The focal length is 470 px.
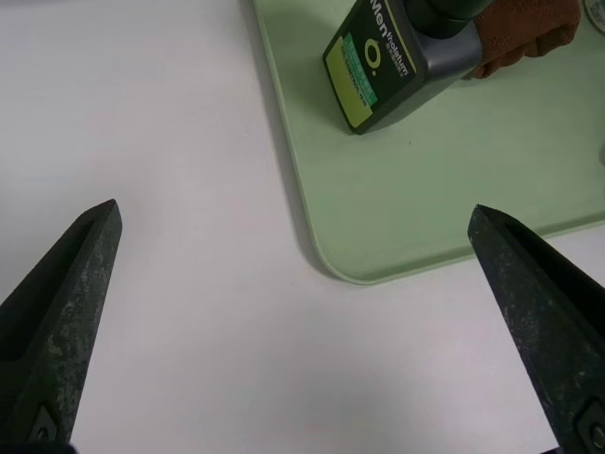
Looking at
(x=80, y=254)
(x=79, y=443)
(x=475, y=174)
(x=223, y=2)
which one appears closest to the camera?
(x=80, y=254)

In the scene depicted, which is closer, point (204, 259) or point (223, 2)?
point (204, 259)

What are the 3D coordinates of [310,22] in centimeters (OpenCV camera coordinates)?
(0.5, -14.2, 32.9)

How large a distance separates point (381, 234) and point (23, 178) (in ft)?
0.756

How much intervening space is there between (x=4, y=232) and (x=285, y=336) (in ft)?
0.599

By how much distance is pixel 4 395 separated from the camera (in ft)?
0.210

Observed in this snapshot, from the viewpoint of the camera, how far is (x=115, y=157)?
285 millimetres

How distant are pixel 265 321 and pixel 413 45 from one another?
178mm

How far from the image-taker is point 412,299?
323 mm

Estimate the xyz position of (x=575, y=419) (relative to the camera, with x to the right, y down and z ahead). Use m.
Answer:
(0.049, 0.035, 0.088)

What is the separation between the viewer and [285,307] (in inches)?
11.84

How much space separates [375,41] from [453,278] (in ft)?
0.552

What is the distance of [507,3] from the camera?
0.308 metres

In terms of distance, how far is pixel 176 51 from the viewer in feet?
0.998

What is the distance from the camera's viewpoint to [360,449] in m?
0.302

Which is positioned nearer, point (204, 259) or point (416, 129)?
point (204, 259)

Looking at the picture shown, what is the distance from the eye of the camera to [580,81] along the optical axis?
0.379 m

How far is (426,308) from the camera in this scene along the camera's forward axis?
32.5 cm

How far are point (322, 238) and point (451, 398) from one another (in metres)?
0.138

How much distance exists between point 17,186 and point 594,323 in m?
0.291

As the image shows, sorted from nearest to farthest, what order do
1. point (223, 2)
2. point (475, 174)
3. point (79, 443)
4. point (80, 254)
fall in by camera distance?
1. point (80, 254)
2. point (79, 443)
3. point (223, 2)
4. point (475, 174)

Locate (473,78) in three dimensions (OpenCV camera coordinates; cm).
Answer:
(12.4, -10.8, 35.5)

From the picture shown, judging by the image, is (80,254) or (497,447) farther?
(497,447)
